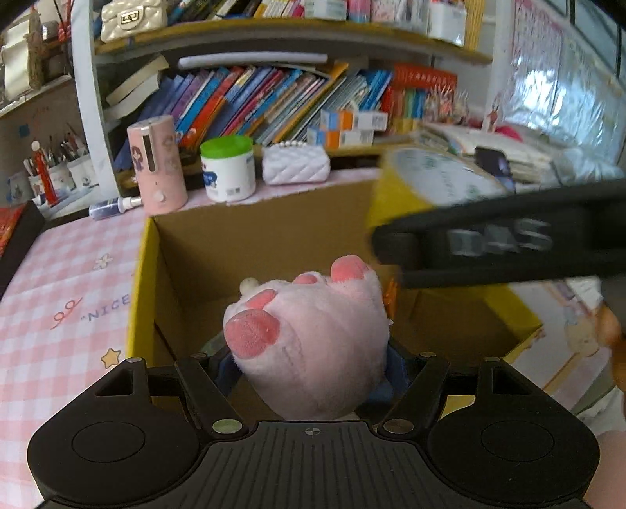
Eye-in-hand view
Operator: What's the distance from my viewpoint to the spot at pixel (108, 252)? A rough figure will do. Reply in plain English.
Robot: In this image, the depth of the spot at pixel (108, 252) is roughly 38 centimetres.
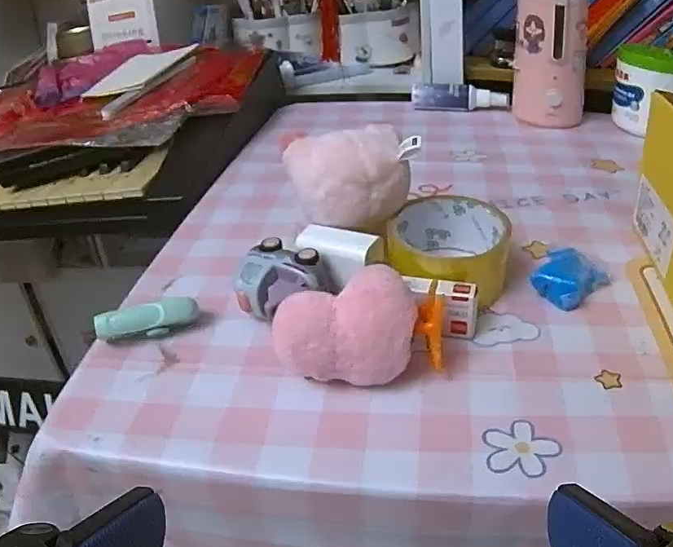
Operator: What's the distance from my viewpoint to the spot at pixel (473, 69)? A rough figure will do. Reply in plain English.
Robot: In this image, the depth of the spot at pixel (473, 69) is roughly 75 centimetres.
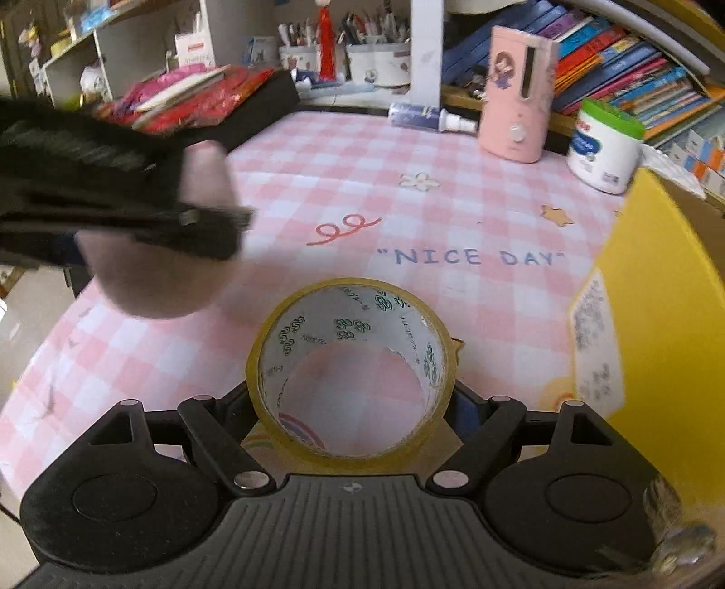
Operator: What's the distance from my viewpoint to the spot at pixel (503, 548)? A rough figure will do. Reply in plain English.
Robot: In this image, the depth of the spot at pixel (503, 548) is roughly 4 centimetres.
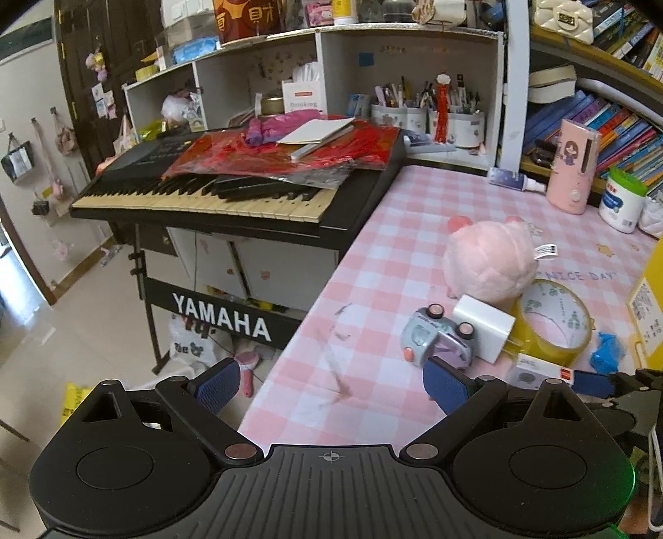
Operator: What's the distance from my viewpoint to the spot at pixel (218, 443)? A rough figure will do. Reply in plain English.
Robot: In this image, the depth of the spot at pixel (218, 443) is roughly 6 centimetres.
